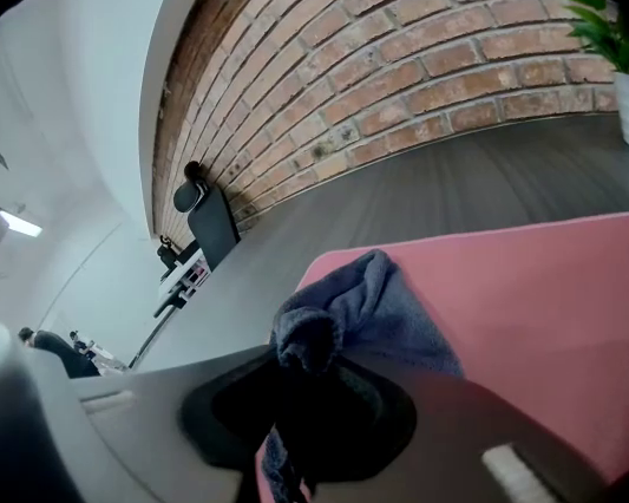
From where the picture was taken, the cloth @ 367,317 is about 13.3 cm away.
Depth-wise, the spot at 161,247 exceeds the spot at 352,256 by 240.7 cm.
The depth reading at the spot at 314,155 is 47.5 cm.
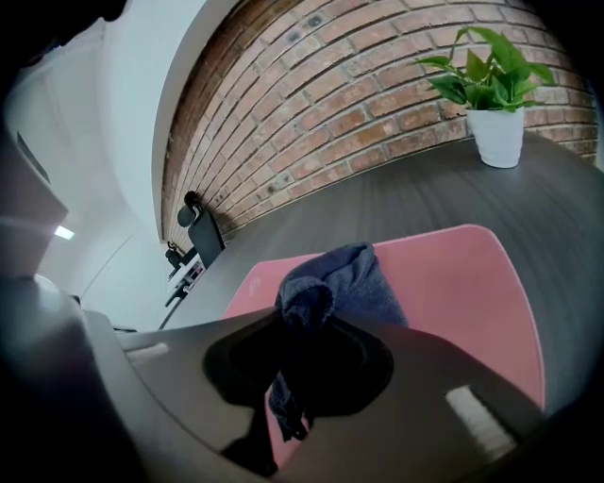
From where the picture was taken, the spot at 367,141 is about 32.9 cm away.
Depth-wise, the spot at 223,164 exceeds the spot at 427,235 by 43.1 cm.
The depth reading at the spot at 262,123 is 38.9 cm.
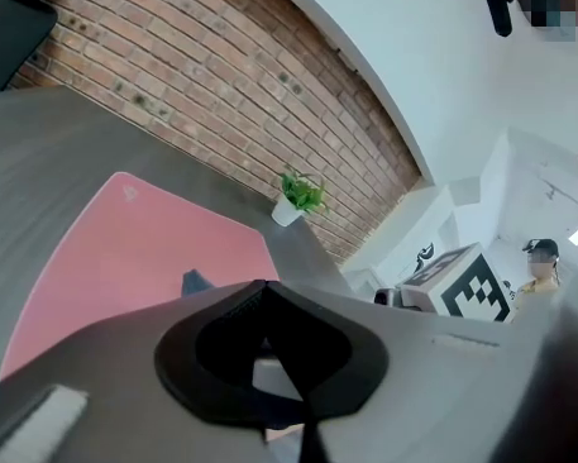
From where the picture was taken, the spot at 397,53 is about 49.2 cm away.
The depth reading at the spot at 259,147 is 69.3 cm.
